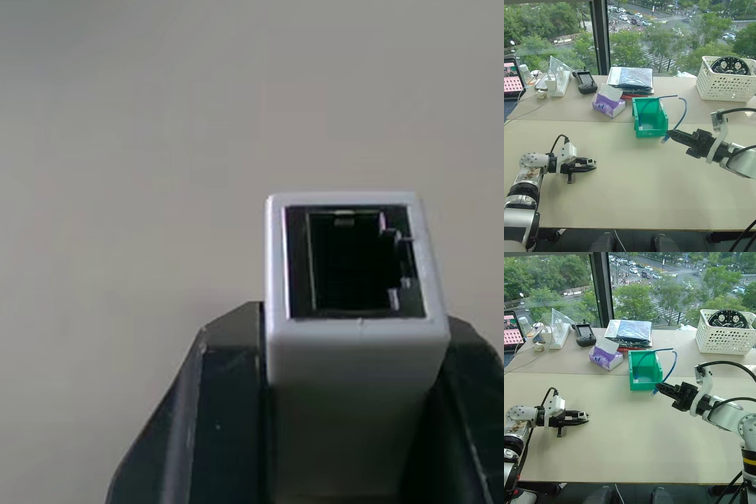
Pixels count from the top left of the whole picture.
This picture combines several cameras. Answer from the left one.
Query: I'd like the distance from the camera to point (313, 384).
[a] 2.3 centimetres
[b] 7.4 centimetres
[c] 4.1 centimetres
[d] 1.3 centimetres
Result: b
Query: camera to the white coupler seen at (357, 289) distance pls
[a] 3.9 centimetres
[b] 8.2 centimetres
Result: b
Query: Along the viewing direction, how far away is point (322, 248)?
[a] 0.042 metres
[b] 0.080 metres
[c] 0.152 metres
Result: b
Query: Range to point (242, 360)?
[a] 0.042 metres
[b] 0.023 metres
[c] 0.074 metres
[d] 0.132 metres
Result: c
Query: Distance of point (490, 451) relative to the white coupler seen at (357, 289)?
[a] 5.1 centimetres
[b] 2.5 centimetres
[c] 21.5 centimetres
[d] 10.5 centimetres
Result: b
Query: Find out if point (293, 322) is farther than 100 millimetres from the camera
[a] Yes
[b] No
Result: b
